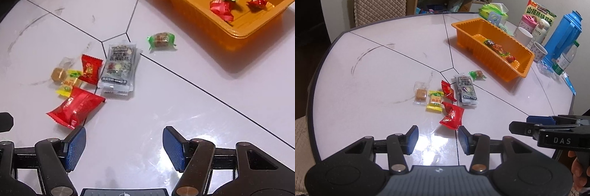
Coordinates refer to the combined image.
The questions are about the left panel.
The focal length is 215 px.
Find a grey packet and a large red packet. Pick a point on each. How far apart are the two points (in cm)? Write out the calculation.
Grey packet: at (119, 69), depth ≈ 29.1 cm
Large red packet: at (75, 107), depth ≈ 26.4 cm
Gap across the image ≈ 7.4 cm
Depth gap = 29.1 - 26.4 = 2.7 cm
Straight-line distance = √(gap across the image² + depth gap²) = √(7.4² + 2.7²) = 7.9 cm
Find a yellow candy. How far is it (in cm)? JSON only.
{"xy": [68, 84], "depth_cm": 31.1}
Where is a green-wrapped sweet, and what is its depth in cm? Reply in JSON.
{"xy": [161, 40], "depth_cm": 31.0}
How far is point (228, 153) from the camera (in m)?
0.08
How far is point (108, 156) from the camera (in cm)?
24.9
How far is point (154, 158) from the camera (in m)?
0.23
